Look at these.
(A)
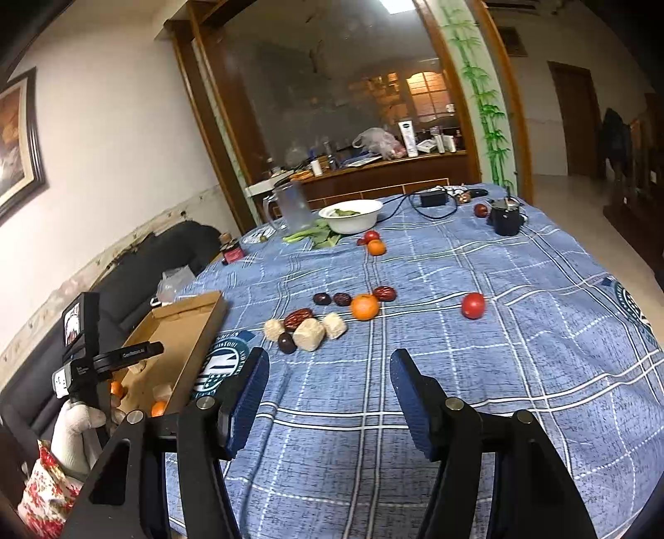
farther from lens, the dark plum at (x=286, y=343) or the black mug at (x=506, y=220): The black mug.
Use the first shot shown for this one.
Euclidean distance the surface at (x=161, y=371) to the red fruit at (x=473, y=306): 45.3 centimetres.
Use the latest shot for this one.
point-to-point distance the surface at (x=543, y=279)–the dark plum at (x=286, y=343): 35.8 centimetres.
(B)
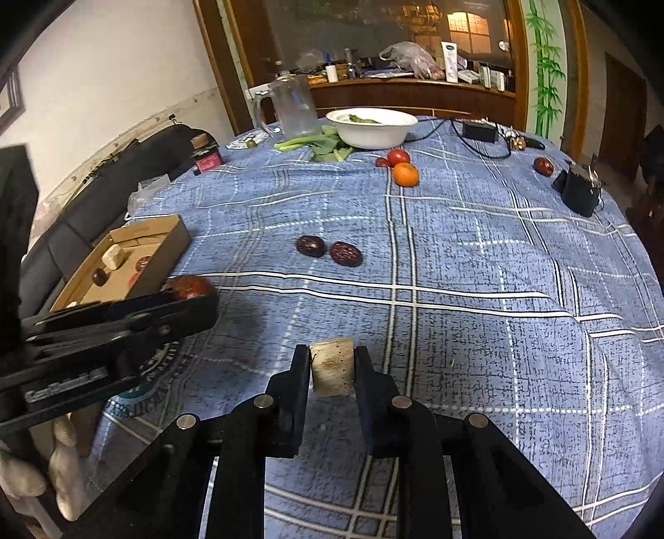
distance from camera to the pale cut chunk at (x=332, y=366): 10.7 centimetres.
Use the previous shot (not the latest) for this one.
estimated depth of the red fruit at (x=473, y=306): 24.8 centimetres.
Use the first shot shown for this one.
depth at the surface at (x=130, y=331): 94.6 centimetres.
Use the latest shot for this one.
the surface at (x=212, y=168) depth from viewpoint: 44.5 centimetres.
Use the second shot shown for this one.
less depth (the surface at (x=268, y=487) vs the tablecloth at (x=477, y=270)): The surface at (x=268, y=487).
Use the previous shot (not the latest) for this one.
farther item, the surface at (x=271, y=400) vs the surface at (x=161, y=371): The surface at (x=161, y=371).
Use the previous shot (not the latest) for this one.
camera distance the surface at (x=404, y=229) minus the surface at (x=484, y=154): -36.9 centimetres.
